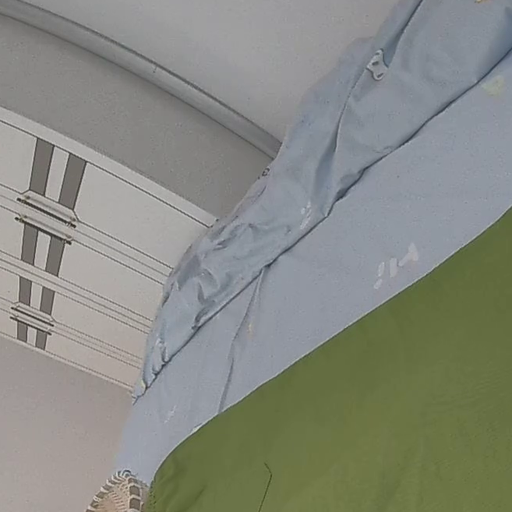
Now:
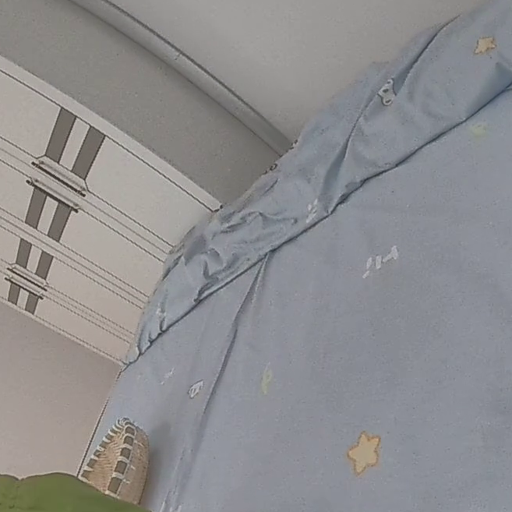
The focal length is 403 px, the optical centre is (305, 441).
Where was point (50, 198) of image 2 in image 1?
[41, 232]
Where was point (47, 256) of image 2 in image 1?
[49, 292]
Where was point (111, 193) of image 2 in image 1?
[103, 221]
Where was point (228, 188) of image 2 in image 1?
[225, 202]
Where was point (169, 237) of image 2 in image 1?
[168, 259]
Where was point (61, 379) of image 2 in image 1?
[80, 413]
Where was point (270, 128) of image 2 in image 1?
[264, 135]
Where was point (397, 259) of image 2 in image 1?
[416, 262]
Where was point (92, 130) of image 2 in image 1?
[72, 158]
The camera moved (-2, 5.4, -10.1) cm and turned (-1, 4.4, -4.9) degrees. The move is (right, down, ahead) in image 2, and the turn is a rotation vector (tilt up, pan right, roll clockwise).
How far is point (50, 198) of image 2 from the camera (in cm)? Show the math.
In image 1: (41, 232)
Lens distortion: too large to triangulate
Estimated depth ≈ 129.9 cm
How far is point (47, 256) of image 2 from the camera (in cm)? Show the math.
In image 1: (49, 292)
Lens distortion: too large to triangulate
Estimated depth ≈ 162.9 cm
